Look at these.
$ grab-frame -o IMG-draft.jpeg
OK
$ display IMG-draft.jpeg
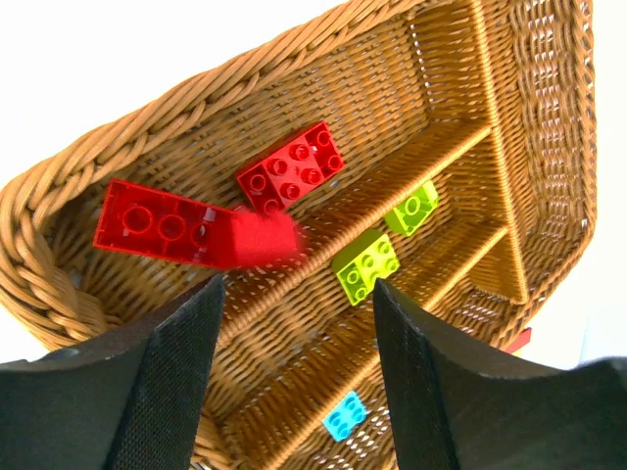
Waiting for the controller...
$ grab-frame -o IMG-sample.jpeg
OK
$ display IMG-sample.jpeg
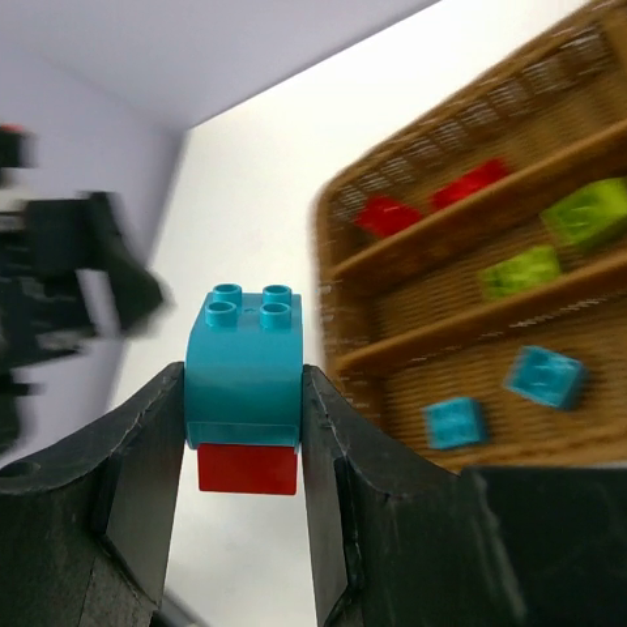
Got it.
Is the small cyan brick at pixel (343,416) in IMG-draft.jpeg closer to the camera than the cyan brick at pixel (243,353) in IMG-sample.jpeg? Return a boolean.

False

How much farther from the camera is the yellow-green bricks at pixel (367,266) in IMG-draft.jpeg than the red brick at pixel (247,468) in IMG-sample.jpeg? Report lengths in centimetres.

11.3 centimetres

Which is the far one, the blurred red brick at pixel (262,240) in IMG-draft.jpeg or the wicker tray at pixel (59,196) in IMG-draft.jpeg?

The blurred red brick

